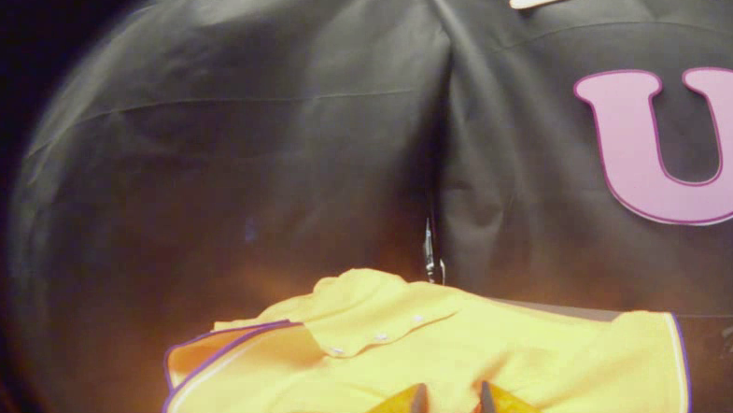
farther from camera (the spot at pixel (669, 243) vs the spot at pixel (691, 130)) = the spot at pixel (669, 243)
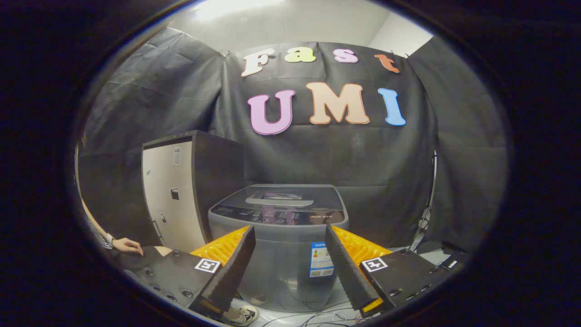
farther from camera (the spot at pixel (345, 102) vs the spot at pixel (297, 260)) = the spot at pixel (345, 102)
